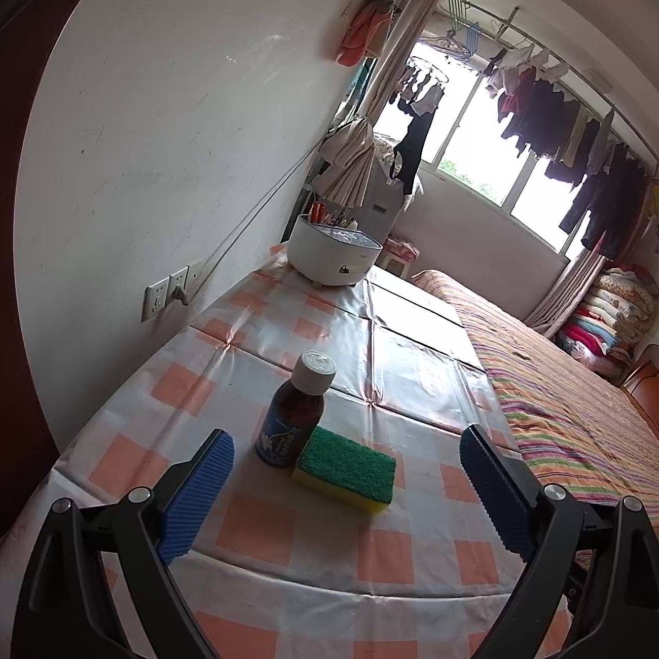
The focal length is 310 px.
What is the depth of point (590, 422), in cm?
76.6
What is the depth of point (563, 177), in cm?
168.4
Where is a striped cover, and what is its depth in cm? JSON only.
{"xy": [579, 433], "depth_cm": 62.4}
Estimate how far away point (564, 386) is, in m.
0.943
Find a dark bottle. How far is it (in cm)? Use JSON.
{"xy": [297, 403], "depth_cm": 23.3}
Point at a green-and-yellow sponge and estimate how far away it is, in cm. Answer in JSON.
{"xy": [334, 465], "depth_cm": 26.3}
